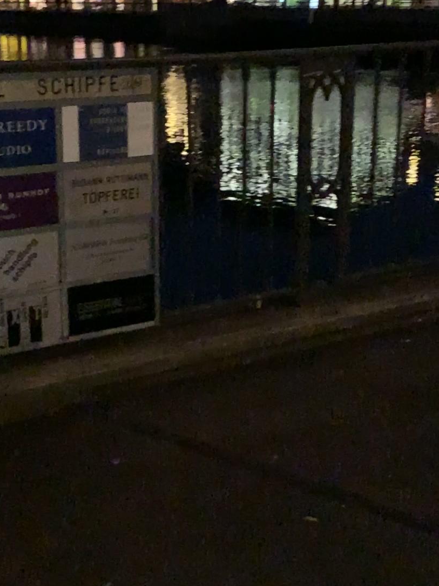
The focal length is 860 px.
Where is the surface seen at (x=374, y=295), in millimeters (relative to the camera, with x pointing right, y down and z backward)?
(643, 6, -3616)

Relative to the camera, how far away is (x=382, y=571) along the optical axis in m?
2.11

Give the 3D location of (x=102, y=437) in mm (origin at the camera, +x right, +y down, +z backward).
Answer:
(-360, 441, -2703)

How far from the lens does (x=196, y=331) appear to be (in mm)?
3231

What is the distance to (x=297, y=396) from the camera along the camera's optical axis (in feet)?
9.72

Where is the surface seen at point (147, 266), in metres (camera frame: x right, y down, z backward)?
(-0.25, -0.09, -2.99)

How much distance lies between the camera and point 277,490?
243 centimetres

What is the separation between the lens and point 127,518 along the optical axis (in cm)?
231

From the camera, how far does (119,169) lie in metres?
2.83

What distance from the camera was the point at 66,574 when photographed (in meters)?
2.11

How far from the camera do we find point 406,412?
2854 millimetres

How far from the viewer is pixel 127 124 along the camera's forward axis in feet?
9.16
